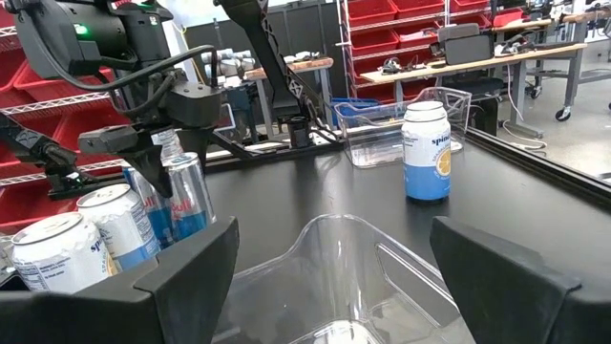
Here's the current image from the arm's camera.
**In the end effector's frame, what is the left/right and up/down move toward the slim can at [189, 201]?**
15.8 centimetres to the left, 11.4 centimetres down.

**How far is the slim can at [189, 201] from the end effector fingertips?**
32.4 centimetres.

